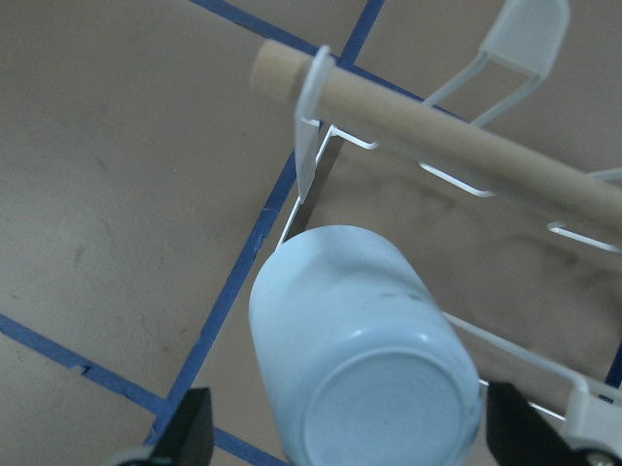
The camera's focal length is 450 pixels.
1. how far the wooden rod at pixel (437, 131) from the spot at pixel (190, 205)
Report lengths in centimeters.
20.2 centimetres
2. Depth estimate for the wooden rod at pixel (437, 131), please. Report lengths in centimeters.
11.0 centimetres
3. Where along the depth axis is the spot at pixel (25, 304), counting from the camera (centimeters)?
27.6 centimetres
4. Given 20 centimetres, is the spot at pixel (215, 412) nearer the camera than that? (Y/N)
N
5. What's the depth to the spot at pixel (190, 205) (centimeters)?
28.1 centimetres
